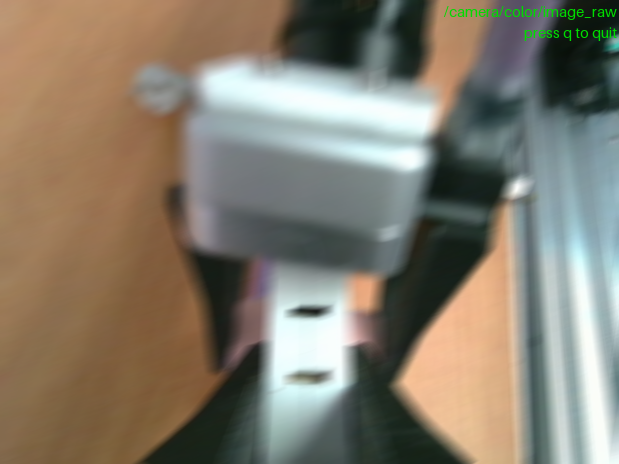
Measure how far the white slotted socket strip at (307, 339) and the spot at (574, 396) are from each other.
About 10.2in
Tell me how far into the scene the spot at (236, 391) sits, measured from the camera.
About 2.6in
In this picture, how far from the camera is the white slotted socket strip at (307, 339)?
About 3.0in
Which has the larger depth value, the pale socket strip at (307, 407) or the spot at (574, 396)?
The spot at (574, 396)
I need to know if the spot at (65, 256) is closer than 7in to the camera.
No
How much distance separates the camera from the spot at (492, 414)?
About 9.3in
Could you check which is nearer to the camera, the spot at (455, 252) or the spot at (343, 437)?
The spot at (343, 437)
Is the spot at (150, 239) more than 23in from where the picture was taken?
No
